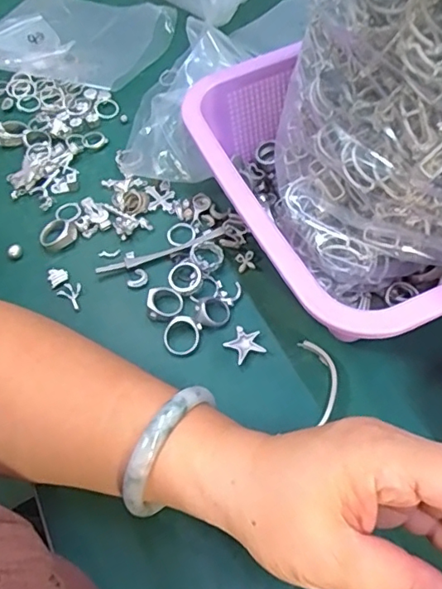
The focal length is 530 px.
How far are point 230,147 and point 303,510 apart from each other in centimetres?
27.2

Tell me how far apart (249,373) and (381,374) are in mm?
81

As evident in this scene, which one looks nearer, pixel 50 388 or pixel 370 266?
pixel 50 388

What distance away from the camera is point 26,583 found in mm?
212

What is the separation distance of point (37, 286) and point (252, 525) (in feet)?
0.768

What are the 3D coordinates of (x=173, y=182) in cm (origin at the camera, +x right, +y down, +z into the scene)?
(-3.8, -8.9, 41.3)

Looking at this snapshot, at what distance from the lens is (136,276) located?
1.228 ft

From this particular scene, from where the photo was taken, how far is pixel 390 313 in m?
0.267

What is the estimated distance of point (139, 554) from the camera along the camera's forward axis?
28.8 centimetres

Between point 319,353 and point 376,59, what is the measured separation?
0.572ft

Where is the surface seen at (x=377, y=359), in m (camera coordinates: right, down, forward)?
(0.097, 0.040, 0.340)

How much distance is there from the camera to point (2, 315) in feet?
0.961

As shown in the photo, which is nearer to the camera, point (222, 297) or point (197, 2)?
point (222, 297)

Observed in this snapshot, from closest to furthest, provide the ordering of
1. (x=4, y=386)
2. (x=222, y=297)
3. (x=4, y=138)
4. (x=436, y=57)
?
1. (x=436, y=57)
2. (x=4, y=386)
3. (x=222, y=297)
4. (x=4, y=138)

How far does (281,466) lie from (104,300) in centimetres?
19.3

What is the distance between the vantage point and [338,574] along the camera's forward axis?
0.209 metres

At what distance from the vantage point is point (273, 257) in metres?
0.289

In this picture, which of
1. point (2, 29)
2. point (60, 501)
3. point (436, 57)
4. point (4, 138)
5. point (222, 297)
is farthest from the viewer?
point (2, 29)

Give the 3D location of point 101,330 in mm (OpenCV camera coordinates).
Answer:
(-82, 24, 359)

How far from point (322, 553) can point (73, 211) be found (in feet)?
0.986

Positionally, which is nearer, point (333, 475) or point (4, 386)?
point (333, 475)

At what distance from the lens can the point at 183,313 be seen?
0.354 m

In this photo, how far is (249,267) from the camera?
37.8cm
